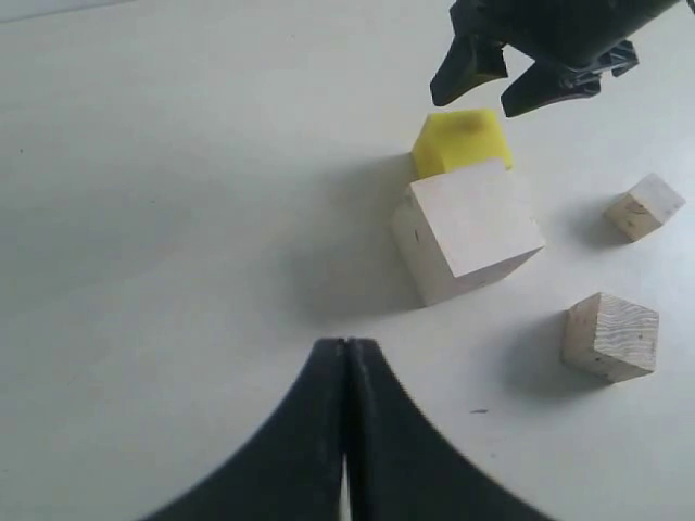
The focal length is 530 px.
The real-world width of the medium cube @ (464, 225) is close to 11.0 cm.
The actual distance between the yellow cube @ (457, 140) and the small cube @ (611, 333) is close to 19.3 cm.
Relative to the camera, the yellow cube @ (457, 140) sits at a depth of 45.0 cm.
